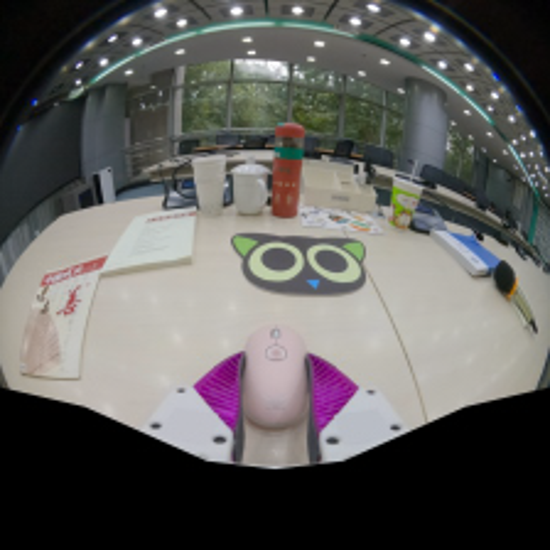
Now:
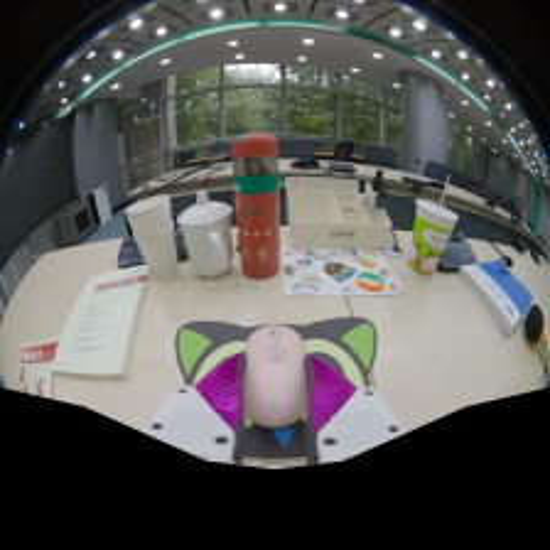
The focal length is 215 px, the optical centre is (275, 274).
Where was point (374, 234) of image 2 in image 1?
[363, 200]
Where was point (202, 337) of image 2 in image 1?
[252, 241]
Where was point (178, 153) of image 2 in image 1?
[183, 140]
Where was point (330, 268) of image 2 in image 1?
[332, 217]
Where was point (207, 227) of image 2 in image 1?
[255, 176]
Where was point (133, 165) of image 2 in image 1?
[137, 150]
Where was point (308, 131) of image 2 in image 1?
[310, 128]
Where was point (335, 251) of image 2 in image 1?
[335, 209]
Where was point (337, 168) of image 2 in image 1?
[337, 160]
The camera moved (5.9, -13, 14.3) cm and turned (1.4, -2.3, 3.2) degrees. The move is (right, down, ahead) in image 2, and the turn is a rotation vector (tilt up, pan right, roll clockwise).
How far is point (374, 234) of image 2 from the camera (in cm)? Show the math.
Same point in image 1: (363, 200)
Lens distortion: too large to triangulate
Estimated depth ≈ 40.6 cm
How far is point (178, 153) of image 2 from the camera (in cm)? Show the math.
Same point in image 1: (183, 140)
Lens distortion: too large to triangulate
Estimated depth ≈ 383.8 cm
